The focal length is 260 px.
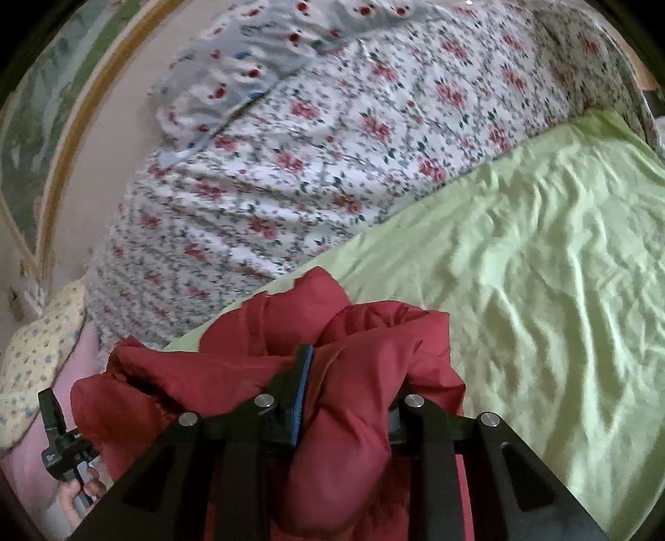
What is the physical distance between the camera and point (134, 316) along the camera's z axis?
52.7cm

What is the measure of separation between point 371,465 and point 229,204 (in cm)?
41.1

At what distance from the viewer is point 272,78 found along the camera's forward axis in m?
0.321

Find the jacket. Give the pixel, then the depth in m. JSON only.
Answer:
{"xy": [233, 375], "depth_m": 0.124}

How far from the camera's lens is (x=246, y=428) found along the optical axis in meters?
0.065

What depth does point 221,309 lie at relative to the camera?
515 mm

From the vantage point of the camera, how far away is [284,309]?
32.2 centimetres

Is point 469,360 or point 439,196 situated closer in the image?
point 469,360

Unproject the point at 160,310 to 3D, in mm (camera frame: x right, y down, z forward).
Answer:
(-427, 61, 511)

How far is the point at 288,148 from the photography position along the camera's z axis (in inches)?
13.96

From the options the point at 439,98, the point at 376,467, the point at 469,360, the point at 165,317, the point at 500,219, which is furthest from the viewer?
the point at 165,317

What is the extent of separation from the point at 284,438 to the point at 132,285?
0.615m

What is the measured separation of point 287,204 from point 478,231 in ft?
0.919

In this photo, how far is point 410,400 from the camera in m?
0.081

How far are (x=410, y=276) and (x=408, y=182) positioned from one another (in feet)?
0.518

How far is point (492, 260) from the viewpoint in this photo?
9.62 inches

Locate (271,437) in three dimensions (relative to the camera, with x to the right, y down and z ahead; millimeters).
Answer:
(-20, 47, 67)

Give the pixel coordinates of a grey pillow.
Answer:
(270,50)

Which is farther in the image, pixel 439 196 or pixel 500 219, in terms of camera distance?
pixel 439 196
